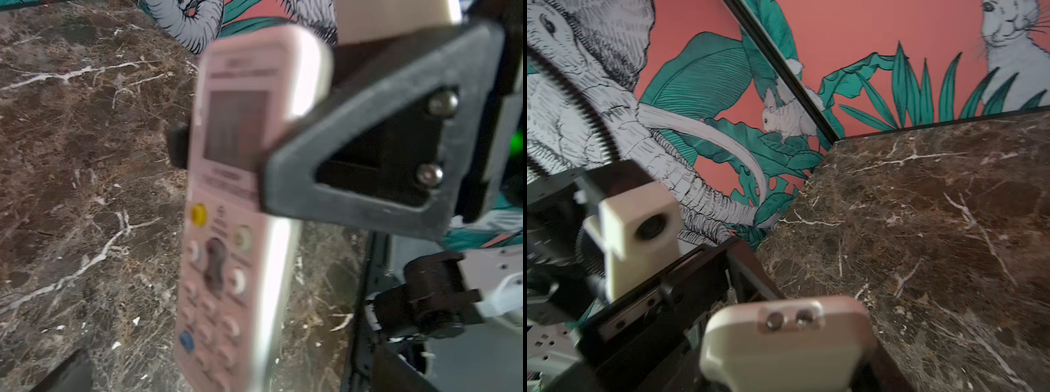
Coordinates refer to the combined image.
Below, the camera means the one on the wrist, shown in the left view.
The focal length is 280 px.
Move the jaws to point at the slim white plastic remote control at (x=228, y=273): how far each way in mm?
right: 0 millimeters and up: 28 millimeters
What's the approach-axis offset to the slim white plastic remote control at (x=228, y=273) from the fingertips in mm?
about 10 millimeters
